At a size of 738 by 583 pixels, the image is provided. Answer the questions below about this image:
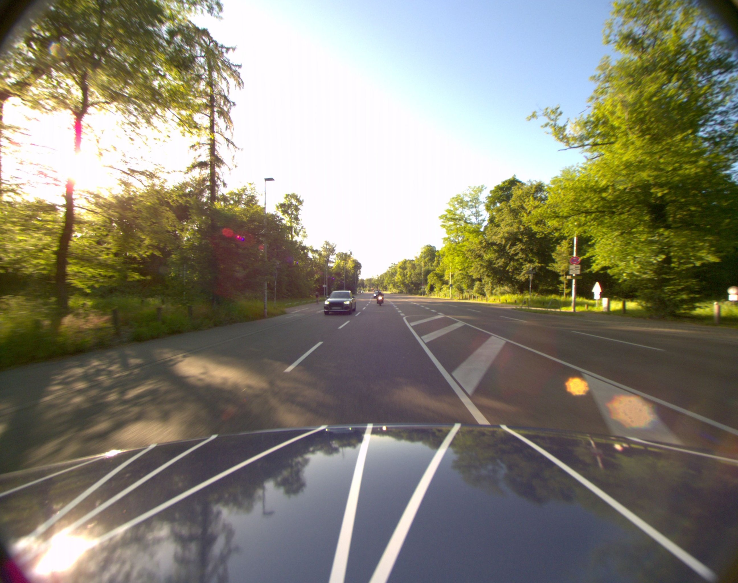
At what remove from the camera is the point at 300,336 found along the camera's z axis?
9839 mm

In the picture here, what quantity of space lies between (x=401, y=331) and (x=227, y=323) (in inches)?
332

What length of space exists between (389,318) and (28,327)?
13295 millimetres

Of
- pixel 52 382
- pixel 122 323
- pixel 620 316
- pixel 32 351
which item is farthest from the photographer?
pixel 620 316

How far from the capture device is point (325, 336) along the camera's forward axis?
31.7 ft

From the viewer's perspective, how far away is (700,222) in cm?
1175

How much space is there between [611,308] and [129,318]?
25.6 meters

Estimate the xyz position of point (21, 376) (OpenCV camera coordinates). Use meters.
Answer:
(-7.00, 1.65, 5.20)

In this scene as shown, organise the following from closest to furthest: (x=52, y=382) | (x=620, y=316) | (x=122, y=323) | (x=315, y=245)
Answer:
(x=52, y=382) < (x=122, y=323) < (x=620, y=316) < (x=315, y=245)

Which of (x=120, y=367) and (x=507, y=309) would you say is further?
(x=507, y=309)

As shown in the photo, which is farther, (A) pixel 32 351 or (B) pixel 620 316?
(B) pixel 620 316

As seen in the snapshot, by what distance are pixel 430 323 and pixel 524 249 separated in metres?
27.8

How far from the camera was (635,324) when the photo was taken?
11.5 meters

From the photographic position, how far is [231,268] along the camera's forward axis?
44.6 feet

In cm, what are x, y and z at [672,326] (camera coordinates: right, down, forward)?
(1321, 139, 1134)

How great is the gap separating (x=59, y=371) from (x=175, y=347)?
7.93ft

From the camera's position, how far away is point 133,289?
2604 centimetres

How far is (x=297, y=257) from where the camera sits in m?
43.4

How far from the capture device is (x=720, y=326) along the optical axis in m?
10.9

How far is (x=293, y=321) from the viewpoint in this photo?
14507mm

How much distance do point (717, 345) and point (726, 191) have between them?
10.8 meters

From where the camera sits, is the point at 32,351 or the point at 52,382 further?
the point at 32,351

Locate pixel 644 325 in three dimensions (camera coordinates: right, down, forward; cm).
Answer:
(1205, 137, 1138)
